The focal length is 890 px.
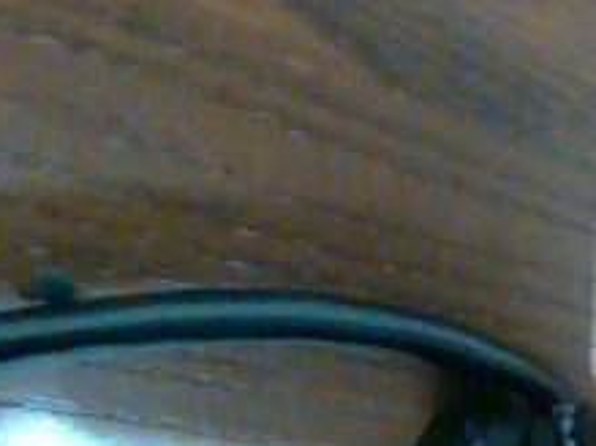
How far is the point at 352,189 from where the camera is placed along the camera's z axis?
0.077 m

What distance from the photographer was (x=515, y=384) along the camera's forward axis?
0.090 metres

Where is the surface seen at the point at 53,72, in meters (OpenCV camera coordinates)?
(-0.016, -0.011, 0.067)

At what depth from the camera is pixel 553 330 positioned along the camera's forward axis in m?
0.093

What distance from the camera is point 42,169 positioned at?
70 millimetres

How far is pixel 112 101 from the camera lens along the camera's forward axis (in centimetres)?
6.9

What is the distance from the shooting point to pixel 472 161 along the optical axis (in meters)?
0.079

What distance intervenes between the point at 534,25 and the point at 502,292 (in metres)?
0.028

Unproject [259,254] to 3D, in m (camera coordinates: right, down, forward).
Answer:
(-0.003, 0.003, 0.079)

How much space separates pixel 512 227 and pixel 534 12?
0.072 ft

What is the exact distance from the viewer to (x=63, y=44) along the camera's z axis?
0.215 feet

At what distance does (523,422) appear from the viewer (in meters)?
0.090

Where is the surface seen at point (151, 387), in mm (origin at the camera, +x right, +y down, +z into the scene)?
(-12, 14, 83)

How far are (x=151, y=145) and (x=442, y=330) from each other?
3.3cm

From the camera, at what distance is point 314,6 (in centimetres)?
6.8

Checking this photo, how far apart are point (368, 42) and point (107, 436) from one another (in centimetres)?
4.1
